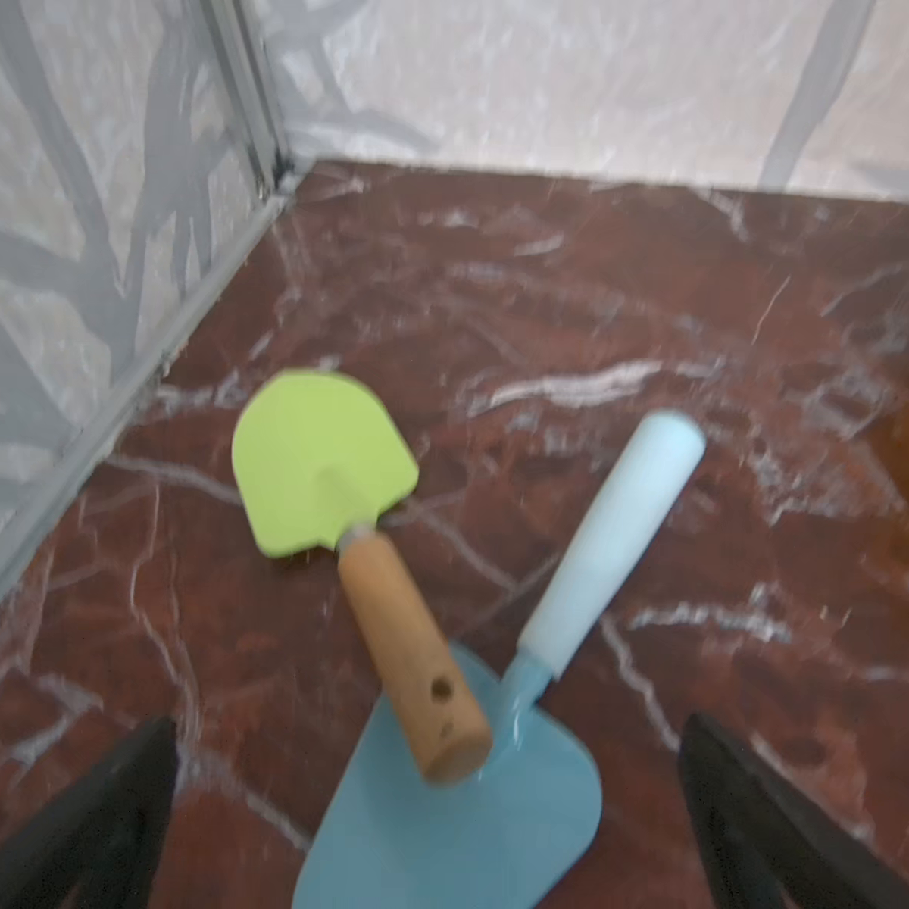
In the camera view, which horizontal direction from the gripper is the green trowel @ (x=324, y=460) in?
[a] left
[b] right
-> a
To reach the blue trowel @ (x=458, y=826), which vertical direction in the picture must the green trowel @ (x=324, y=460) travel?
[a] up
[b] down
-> b
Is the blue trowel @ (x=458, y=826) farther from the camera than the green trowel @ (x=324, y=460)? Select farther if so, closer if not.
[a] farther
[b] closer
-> b
